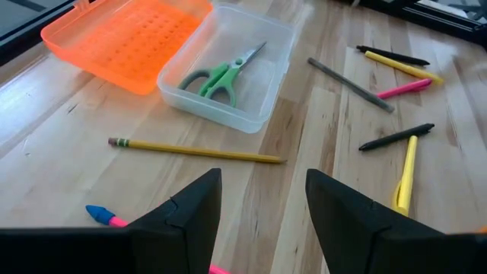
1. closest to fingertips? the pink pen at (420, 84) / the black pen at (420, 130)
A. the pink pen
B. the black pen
B.
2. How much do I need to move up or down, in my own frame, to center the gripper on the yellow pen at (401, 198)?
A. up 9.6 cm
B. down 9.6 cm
B.
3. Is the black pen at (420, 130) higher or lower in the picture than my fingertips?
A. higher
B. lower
A.
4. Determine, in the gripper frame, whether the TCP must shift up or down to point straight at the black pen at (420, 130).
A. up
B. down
B.
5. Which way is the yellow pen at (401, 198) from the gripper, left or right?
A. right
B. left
A.
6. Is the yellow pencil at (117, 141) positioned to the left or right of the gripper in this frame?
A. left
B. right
A.
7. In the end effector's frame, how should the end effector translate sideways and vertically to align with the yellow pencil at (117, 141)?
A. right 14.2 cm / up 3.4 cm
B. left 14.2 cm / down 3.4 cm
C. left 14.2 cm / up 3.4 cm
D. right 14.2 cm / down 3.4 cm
B.
